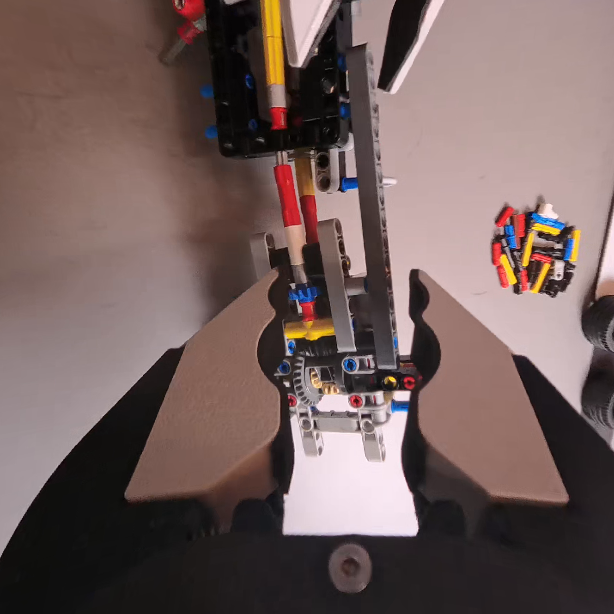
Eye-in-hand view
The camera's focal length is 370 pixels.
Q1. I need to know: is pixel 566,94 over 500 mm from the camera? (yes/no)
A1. no

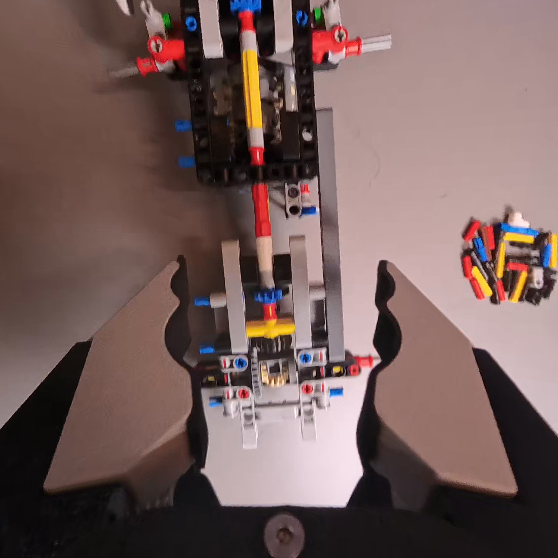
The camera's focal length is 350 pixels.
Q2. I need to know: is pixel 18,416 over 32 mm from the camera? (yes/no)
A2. yes

